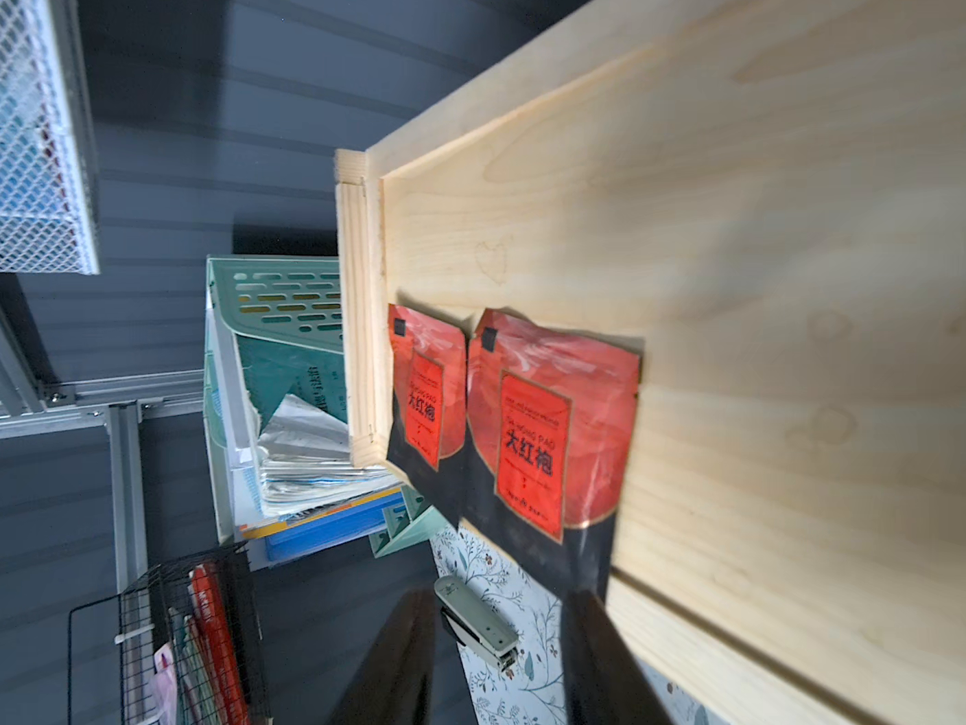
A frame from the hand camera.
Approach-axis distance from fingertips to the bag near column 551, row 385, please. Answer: 0.073 m
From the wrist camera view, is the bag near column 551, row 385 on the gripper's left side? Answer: no
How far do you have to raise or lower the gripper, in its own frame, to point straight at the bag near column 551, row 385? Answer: up by 0.008 m
